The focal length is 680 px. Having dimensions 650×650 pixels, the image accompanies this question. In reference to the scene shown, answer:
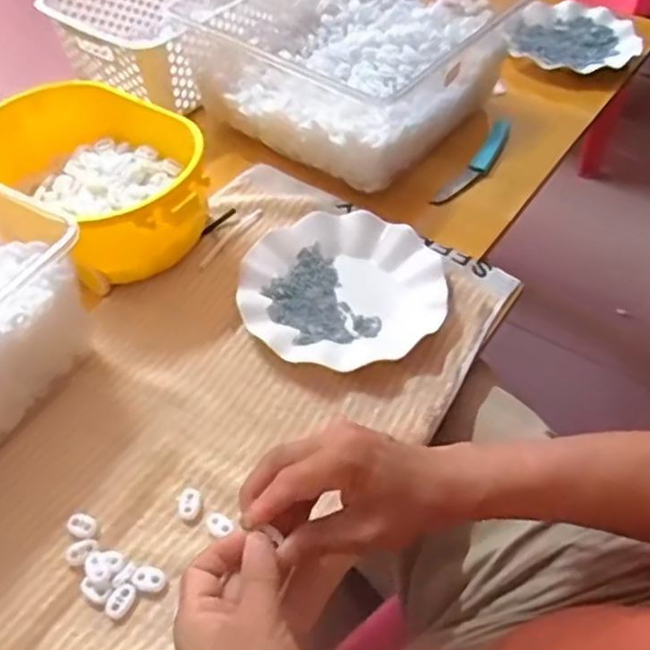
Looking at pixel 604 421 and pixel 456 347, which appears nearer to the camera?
pixel 456 347

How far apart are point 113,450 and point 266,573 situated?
19.6 centimetres

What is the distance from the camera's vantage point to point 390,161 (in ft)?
2.208

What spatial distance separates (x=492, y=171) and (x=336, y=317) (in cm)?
26.8

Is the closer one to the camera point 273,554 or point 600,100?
point 273,554

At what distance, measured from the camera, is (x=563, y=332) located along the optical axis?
1.236 meters

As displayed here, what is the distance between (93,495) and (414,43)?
59.9 cm

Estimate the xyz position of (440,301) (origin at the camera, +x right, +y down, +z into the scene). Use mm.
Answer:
(102, -21, 599)

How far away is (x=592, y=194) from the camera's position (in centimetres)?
141.6

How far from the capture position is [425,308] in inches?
23.54

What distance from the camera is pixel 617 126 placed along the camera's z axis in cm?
159.9

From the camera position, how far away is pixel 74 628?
45.8 centimetres

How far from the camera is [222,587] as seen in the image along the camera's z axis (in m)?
0.416

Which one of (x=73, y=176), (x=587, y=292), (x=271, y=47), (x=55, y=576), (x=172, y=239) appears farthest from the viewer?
(x=587, y=292)

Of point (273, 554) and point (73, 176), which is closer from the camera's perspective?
point (273, 554)

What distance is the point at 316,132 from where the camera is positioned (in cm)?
69.6

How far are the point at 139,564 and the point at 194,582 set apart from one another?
91 mm

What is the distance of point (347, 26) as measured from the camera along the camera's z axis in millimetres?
808

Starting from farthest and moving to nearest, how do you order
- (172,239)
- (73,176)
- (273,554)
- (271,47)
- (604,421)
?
(604,421) > (271,47) > (73,176) > (172,239) > (273,554)

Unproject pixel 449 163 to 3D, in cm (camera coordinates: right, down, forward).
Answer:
(14.9, -19.2, 80.0)

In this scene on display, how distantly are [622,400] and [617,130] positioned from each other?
0.734 meters

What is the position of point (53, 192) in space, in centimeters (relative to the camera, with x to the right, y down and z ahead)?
(-27.3, -13.4, 68.8)

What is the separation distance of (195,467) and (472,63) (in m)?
0.518
